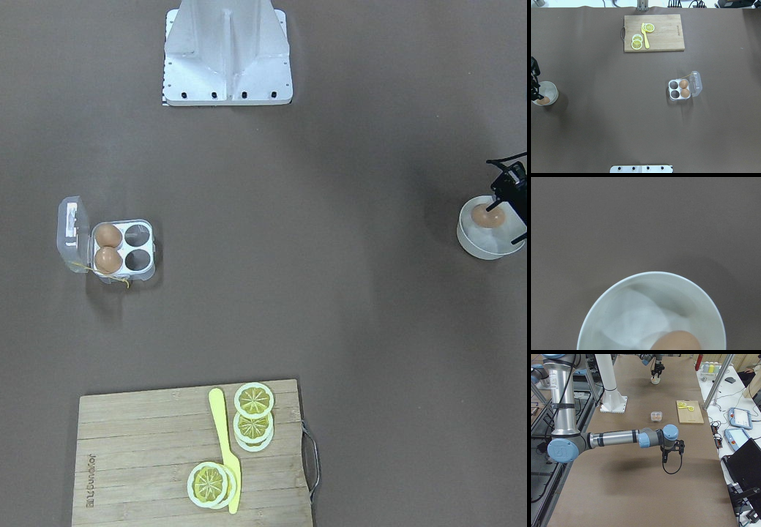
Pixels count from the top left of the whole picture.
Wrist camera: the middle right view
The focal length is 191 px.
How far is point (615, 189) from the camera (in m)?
0.19
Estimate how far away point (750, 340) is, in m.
0.21
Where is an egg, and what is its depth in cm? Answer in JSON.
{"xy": [674, 345], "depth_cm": 16.4}
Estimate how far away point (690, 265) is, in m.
0.20
